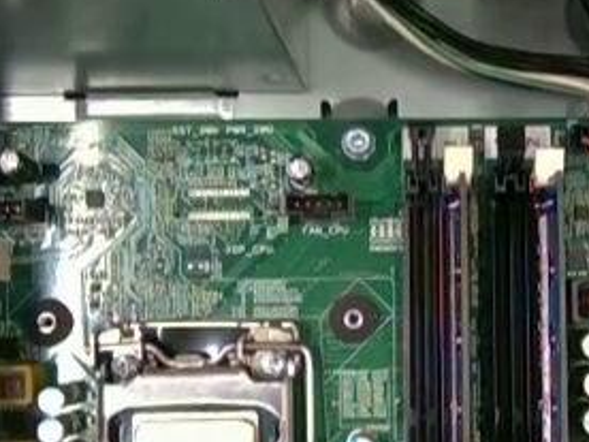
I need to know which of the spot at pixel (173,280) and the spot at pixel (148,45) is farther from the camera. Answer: the spot at pixel (173,280)
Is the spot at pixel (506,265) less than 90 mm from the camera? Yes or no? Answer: no
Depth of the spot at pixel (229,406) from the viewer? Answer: 206 mm
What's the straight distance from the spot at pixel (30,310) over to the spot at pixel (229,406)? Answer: 55 mm
